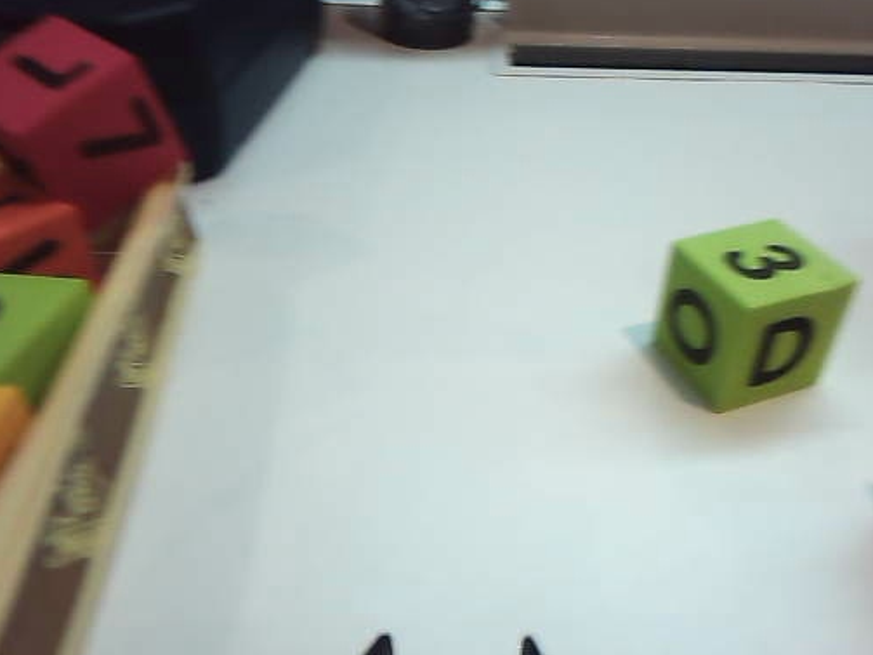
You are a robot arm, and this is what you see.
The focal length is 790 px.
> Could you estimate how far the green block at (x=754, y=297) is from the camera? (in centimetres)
It's roughly 27.4 centimetres from the lens.
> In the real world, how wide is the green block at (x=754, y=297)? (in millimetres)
Roughly 68 millimetres.
